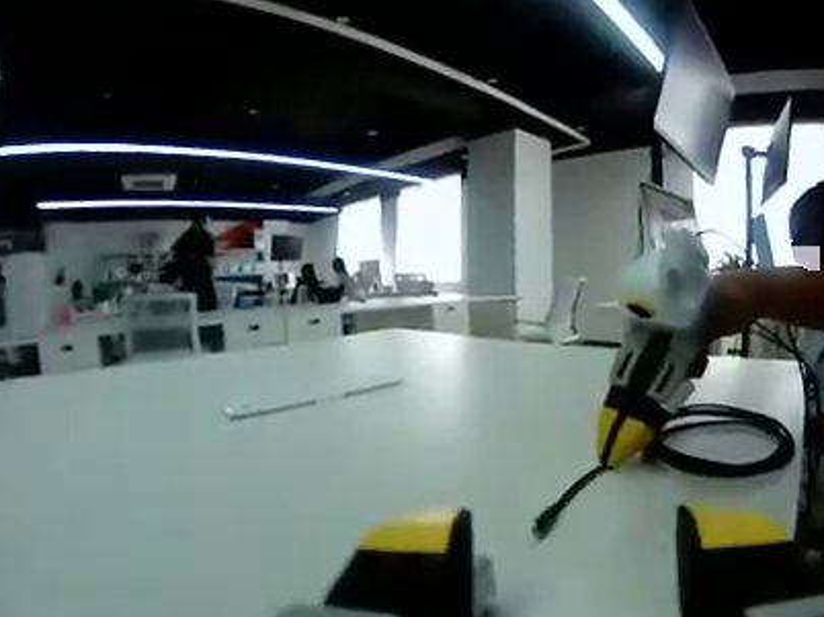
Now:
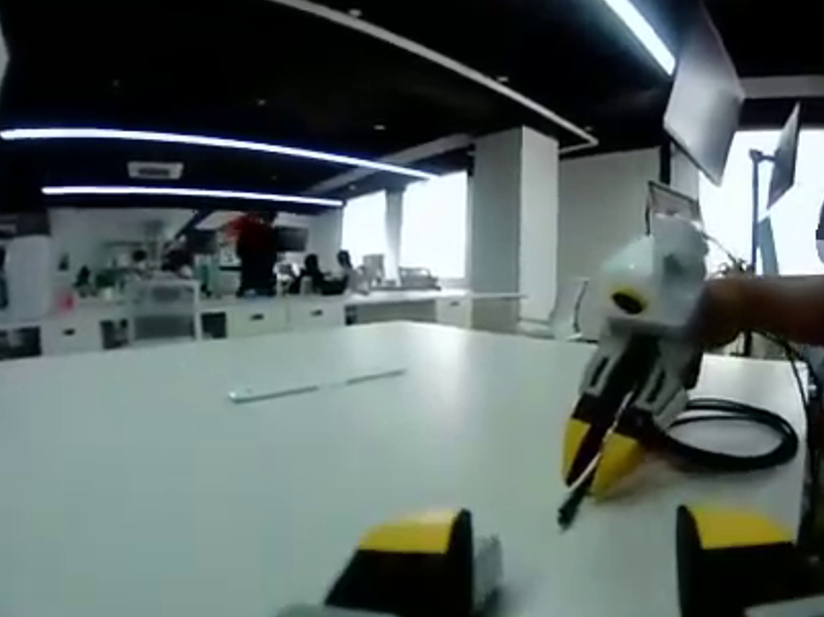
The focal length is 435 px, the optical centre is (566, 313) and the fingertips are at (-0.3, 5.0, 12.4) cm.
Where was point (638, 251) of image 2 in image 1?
[646, 262]
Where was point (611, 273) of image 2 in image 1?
[624, 284]
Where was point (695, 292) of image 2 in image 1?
[698, 298]
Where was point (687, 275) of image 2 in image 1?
[689, 286]
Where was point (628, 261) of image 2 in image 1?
[637, 272]
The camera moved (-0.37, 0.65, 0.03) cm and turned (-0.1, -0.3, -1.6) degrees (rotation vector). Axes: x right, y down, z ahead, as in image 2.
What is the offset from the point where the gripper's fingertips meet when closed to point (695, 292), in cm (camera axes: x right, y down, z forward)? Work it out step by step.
Match in image 1: (698, 298)
Lens distortion: small
Corrected for the turn = (698, 298) rotated by (0.1, 0.3, 1.6) degrees = (701, 301)
Disparity in y = 301 - 292 = 9 px, too small to triangulate
Depth by eye ~ 29.6 cm
Right of the camera ~ 9.1 cm
Down from the camera ~ -1.5 cm
Offset = (right, down, depth) - fingertips = (9.1, -1.5, 29.6) - (-0.3, 5.0, 12.4) = (9.4, -6.5, 17.2) cm
Would the fingertips close on that exact spot? no
